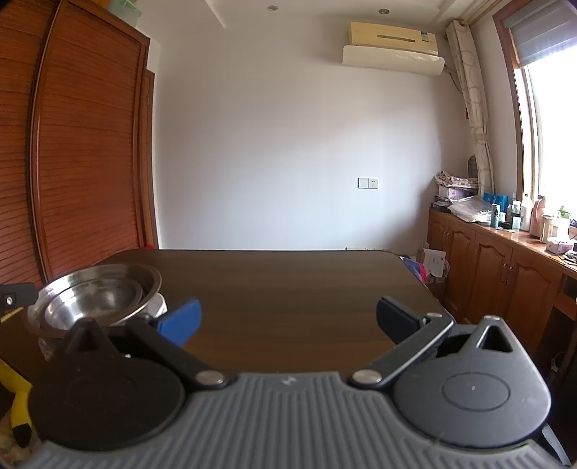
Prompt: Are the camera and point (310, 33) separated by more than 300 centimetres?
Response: no

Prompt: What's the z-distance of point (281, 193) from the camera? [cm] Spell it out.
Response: two hundred fifteen centimetres

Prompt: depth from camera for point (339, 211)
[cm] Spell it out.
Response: two hundred fifteen centimetres

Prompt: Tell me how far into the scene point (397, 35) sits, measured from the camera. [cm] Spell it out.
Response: one hundred fifty-seven centimetres

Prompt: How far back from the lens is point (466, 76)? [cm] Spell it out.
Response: one hundred forty-six centimetres

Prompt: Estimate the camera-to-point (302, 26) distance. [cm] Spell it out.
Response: one hundred seventy-seven centimetres

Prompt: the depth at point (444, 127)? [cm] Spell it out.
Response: one hundred eighty-eight centimetres

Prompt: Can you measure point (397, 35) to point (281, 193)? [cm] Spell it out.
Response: one hundred sixty-seven centimetres

